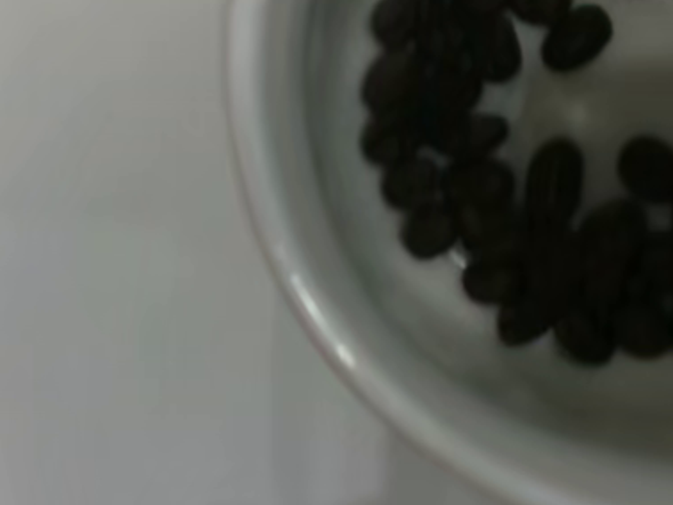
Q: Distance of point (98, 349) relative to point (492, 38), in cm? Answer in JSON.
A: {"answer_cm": 8.8}
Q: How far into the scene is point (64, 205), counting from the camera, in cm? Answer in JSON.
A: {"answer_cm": 19.8}
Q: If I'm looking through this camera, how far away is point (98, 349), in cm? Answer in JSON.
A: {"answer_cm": 19.9}
